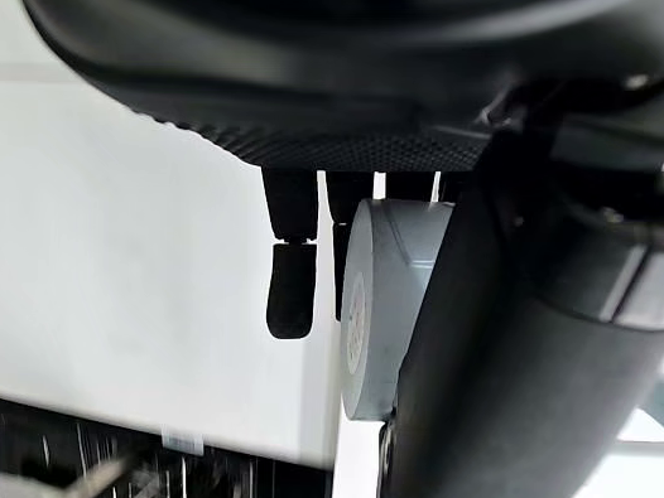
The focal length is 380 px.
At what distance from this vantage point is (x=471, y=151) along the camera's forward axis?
3.10 inches

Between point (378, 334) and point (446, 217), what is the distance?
0.041 metres

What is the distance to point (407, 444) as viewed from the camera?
63 mm

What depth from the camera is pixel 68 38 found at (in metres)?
0.052

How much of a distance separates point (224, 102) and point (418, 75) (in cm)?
2.6

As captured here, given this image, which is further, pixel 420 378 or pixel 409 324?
pixel 409 324

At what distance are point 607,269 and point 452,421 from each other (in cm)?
3.1

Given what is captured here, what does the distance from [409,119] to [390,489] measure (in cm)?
7.0

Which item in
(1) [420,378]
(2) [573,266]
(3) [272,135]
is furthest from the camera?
(3) [272,135]

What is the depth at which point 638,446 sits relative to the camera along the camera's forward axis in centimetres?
11.1

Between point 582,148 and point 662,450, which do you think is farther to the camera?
point 662,450

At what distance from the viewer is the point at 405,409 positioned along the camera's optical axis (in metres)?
0.064

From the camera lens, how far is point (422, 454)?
2.33 inches

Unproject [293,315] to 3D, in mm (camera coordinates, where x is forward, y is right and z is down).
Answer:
(147, -14, 26)

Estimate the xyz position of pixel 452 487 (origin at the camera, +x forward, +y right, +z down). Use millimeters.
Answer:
(56, 19, 38)

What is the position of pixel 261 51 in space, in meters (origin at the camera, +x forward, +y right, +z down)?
(0.046, -0.008, -0.022)

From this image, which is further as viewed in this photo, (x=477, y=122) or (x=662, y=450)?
(x=662, y=450)

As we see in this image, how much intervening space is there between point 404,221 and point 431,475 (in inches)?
2.57

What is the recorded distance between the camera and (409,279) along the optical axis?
3.57 inches

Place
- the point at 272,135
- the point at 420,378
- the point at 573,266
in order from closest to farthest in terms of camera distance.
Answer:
the point at 573,266 < the point at 420,378 < the point at 272,135

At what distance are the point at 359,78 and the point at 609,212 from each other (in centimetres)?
3.2

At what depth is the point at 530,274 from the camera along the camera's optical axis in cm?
3.9

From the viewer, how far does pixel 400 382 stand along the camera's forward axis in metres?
0.068
